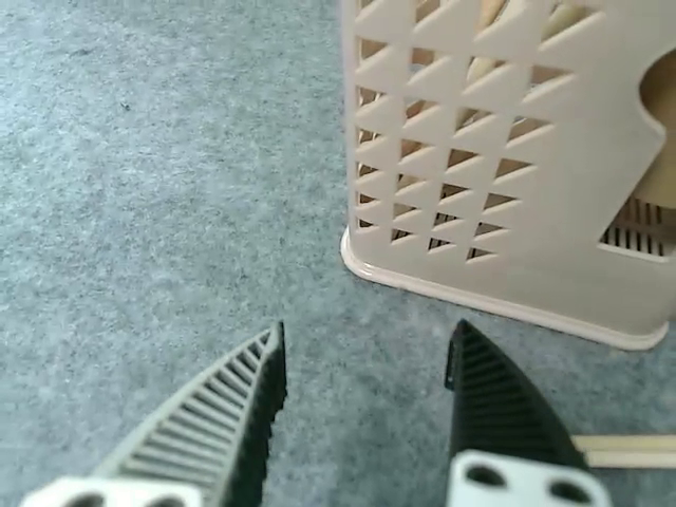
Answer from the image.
Which is farther out, the surface at 146,382 or the surface at 85,143?
The surface at 85,143.
What's the range from the camera to the surface at 527,259?
16.6 cm.
What is the Euclidean distance between the surface at 55,158 and the surface at 308,257?
15.3 cm.
What's the range from the camera to the surface at 55,158?
25.3 cm.
Please identify which of the surface at 31,86 and the surface at 387,240 is nearest the camera.
The surface at 387,240.
depth of the surface at 308,257
20.8 cm.
In three-dimensional space, how far apart are the surface at 146,382 and the surface at 85,143?
14.8 cm.
